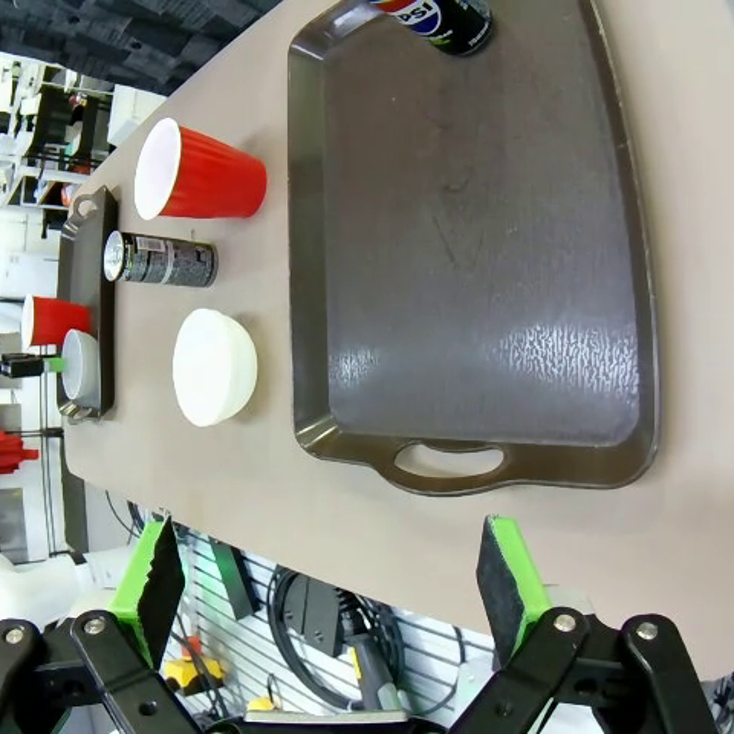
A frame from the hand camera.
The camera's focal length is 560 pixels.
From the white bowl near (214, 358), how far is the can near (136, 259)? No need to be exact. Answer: ~13cm
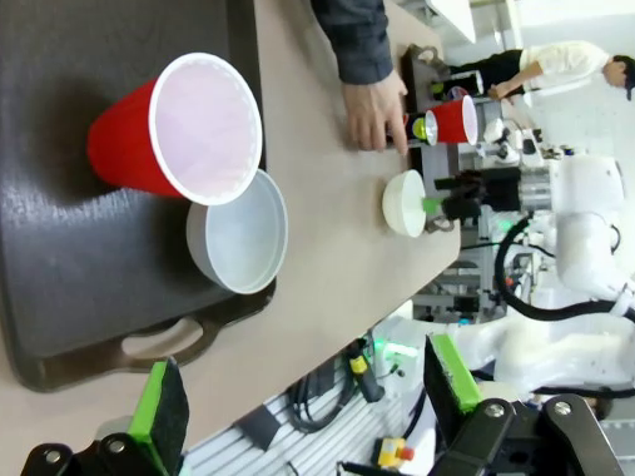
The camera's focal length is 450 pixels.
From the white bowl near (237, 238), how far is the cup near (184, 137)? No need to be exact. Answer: ~14cm
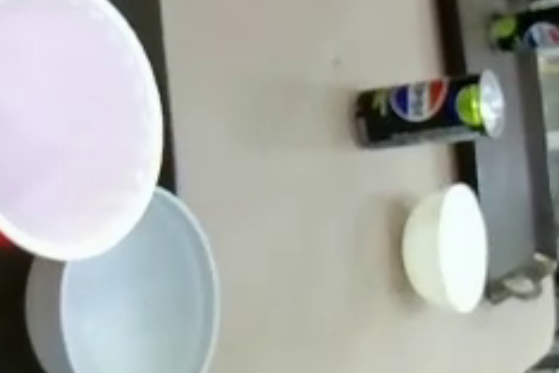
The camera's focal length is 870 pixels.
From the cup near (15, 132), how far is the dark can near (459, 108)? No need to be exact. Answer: ~41cm
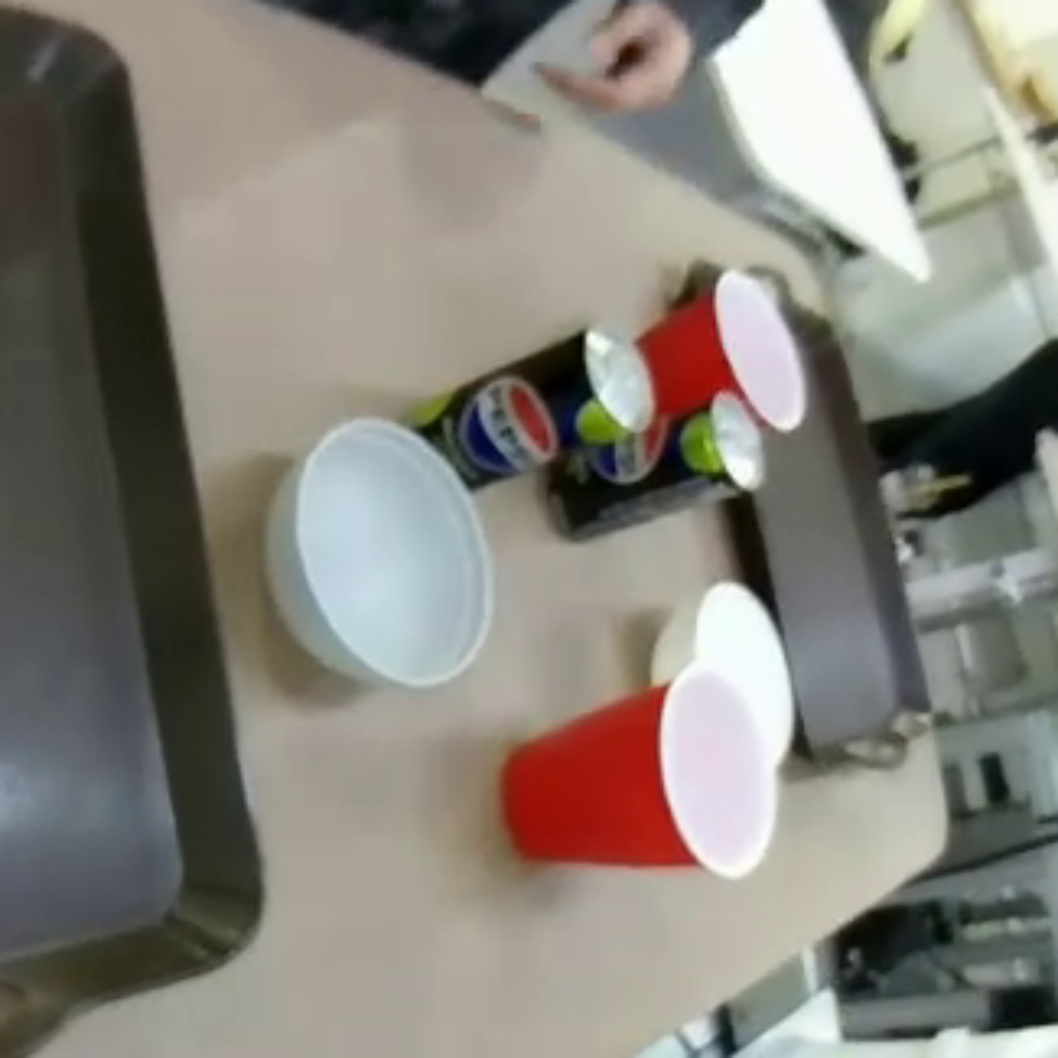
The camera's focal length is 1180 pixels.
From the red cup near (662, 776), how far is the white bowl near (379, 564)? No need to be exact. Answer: ~16cm
